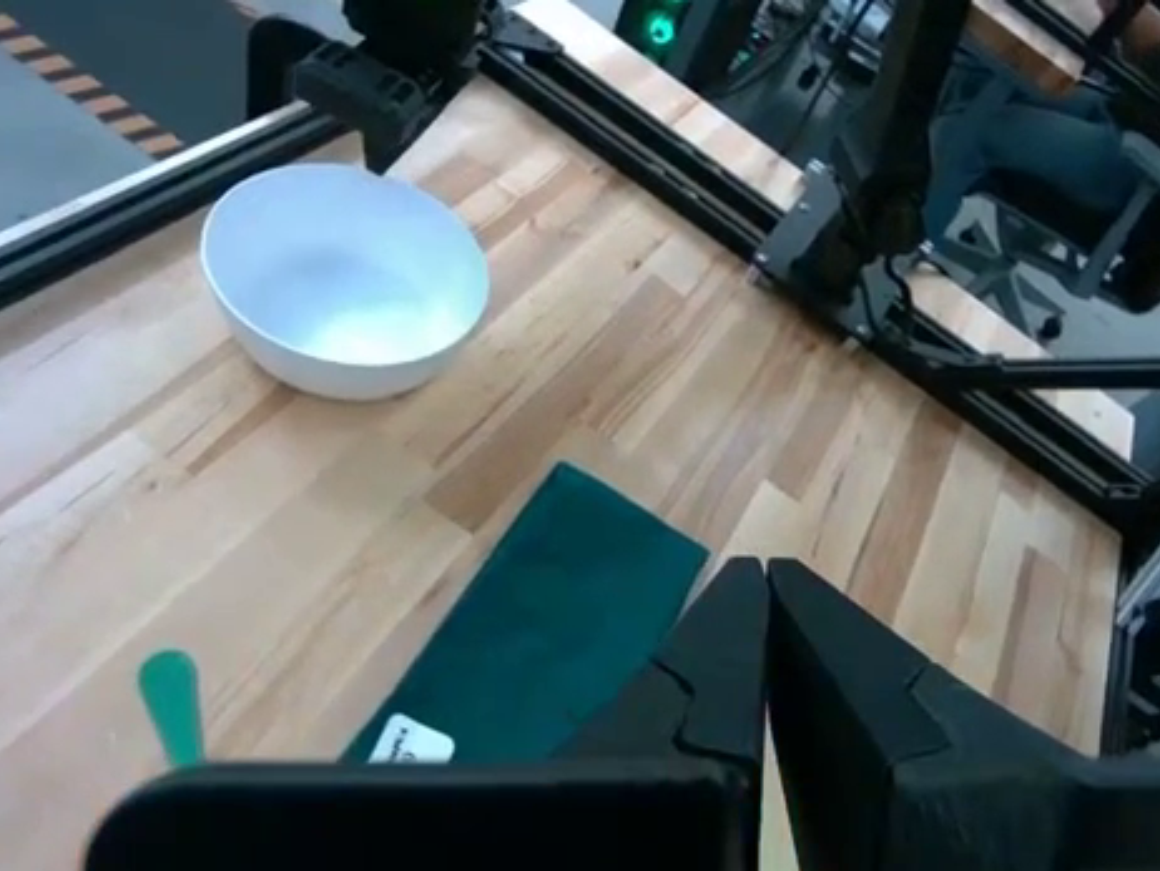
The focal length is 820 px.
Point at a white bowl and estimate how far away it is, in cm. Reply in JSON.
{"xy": [342, 262], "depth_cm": 54.3}
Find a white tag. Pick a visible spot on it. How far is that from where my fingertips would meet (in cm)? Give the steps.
Where the fingertips would meet: at (779, 601), depth ≈ 11.0 cm
White tag: at (410, 741), depth ≈ 39.6 cm
Ahead = object depth - fingertip depth = 39.6 - 11.0 = 28.6 cm
Right of the fingertips ≈ -15.4 cm
Down from the fingertips ≈ 11.9 cm
Distance = √(ahead² + right² + down²) = √(28.6² + (-15.4)² + 11.9²) = 34.6 cm
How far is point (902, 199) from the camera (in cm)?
63.6
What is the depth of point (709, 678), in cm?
7.0
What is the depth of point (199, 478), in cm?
43.6
